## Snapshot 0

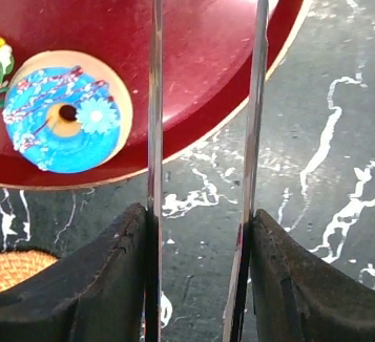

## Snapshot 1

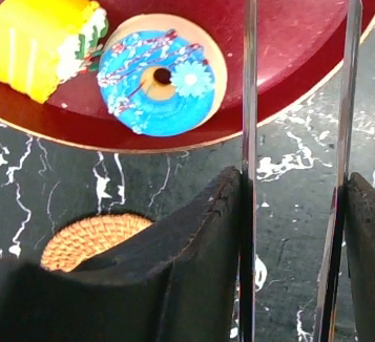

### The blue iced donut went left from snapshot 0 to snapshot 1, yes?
no

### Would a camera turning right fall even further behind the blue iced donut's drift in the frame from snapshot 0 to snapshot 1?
no

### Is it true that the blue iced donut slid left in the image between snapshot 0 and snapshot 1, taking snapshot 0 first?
no

